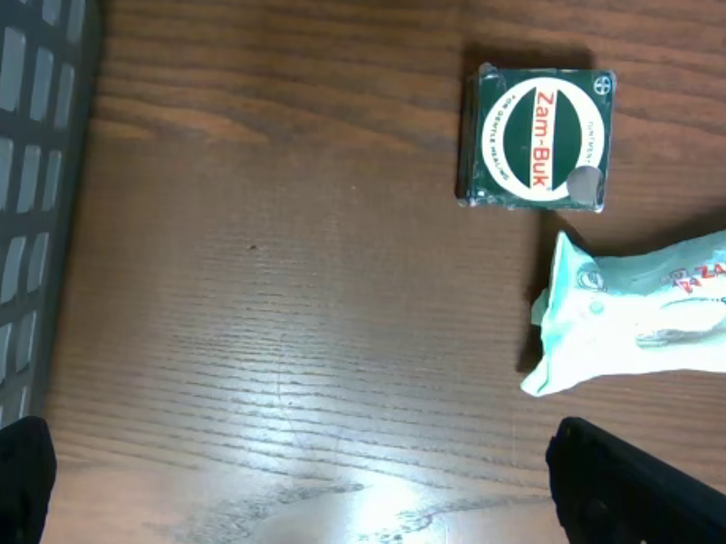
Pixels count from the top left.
Question: How wide is the green Zam-Buk tin located at (536, 117), for grasping purposes?
Answer: 0.065 m

Question: Compute the norm of the vector from the pale green wipes pack located at (684, 306) to the green Zam-Buk tin located at (536, 117).
Answer: 0.106 m

Question: Report the depth value at the pale green wipes pack located at (684, 306).
Answer: 0.225 m

